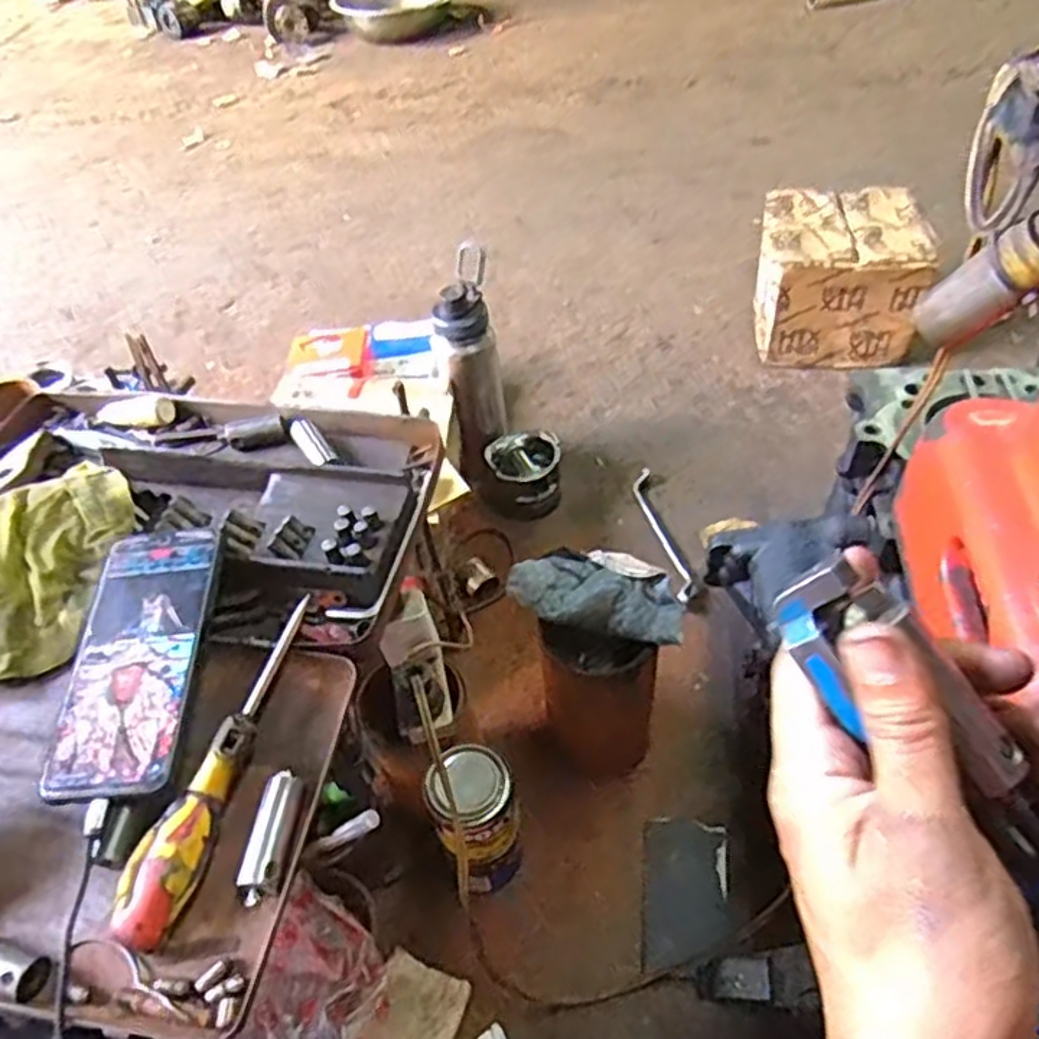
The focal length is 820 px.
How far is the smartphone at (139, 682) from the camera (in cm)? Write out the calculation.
Opposite edges: (173, 532), (101, 797)
Real size across the line of sight: about 16.3 cm
Size in the image = sqrt((173 - 101)^2 + (797 - 532)^2) = 275 px
Depth = focal length * real size / size in the image = 820 * 16.3 / 275 = 48.6 cm
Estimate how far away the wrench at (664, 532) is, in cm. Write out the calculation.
Opposite edges: (638, 475), (693, 600)
Real size across the line of sight: about 16.9 cm
Size in the image = sqrt((693 - 638)^2 + (600 - 475)^2) = 137 px
Depth = focal length * real size / size in the image = 820 * 16.9 / 137 = 101.2 cm
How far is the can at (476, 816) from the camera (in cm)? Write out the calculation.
Opposite edges: (453, 746), (500, 888)
Real size across the line of sight: about 13.0 cm
Size in the image = sqrt((500 - 453)^2 + (888 - 746)^2) = 150 px
Depth = focal length * real size / size in the image = 820 * 13.0 / 150 = 71.1 cm
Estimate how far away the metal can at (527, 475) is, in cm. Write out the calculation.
Opposite edges: (523, 432), (523, 520)
Real size across the line of sight: about 11.5 cm
Size in the image = 520 - 432 = 88 px
Depth = focal length * real size / size in the image = 820 * 11.5 / 88 = 107.2 cm
